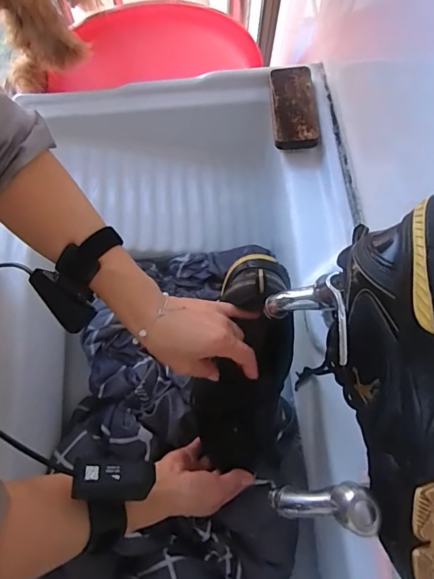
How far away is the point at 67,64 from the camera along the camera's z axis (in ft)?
2.124

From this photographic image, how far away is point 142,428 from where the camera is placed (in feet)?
1.893

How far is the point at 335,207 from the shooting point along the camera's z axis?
58.1cm

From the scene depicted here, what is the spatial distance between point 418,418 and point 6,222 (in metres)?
0.359

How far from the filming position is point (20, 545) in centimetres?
33.0

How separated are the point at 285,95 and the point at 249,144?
0.120 m

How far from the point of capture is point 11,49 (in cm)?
65.7

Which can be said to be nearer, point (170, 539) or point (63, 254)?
point (63, 254)

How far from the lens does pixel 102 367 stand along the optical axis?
63.3 cm

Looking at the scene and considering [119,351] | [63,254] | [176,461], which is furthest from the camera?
[119,351]

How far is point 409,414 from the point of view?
27.5cm

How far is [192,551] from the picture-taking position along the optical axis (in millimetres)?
565

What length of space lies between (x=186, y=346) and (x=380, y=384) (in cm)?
16.5

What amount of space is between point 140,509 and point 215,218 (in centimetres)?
48.3

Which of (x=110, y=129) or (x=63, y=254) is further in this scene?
(x=110, y=129)

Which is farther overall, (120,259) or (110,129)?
(110,129)

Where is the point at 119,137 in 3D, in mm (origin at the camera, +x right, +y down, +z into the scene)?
(-169, -264, 691)

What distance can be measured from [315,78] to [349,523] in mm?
598

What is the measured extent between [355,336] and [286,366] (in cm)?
15.6

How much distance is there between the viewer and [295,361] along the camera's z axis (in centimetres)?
60.4

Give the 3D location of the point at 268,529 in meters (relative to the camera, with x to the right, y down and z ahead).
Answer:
(0.064, 0.305, 0.566)

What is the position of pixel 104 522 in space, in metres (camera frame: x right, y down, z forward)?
(-0.101, 0.204, 0.382)

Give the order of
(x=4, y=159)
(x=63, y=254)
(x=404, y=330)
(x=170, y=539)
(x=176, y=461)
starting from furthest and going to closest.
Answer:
1. (x=170, y=539)
2. (x=176, y=461)
3. (x=63, y=254)
4. (x=4, y=159)
5. (x=404, y=330)
